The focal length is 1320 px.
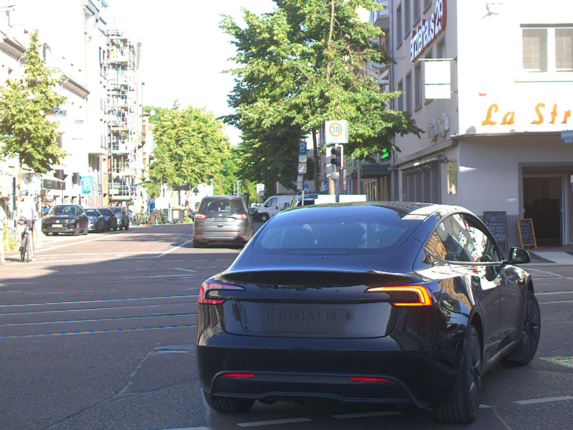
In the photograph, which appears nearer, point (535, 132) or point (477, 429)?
point (477, 429)

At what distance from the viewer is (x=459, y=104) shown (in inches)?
1543

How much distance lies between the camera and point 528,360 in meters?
11.2

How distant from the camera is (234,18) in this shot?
4044 cm

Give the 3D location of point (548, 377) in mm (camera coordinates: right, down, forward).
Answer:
(2152, 1322, 10842)

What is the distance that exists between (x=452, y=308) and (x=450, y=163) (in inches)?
1377

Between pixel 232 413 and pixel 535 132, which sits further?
pixel 535 132

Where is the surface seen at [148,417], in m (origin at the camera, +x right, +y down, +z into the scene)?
(-0.93, 1.36, 8.96)

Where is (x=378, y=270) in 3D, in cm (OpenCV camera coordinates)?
(55, 33, 793)

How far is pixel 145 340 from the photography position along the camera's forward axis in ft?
43.8

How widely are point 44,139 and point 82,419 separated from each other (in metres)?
48.2

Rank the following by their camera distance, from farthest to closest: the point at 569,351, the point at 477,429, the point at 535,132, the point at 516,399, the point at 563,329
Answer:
the point at 535,132
the point at 563,329
the point at 569,351
the point at 516,399
the point at 477,429

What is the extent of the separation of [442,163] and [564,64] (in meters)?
7.33

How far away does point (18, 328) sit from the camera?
14.9 metres

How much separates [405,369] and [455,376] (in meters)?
0.32

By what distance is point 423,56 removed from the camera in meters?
50.1

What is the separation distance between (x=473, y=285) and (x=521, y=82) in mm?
29483

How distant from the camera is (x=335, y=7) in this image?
40.4 metres

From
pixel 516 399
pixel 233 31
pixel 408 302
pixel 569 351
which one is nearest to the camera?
pixel 408 302

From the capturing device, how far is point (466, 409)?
828 cm

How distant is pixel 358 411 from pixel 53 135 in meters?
49.0

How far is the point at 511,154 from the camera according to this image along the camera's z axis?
120 ft

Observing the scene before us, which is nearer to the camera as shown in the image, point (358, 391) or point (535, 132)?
point (358, 391)
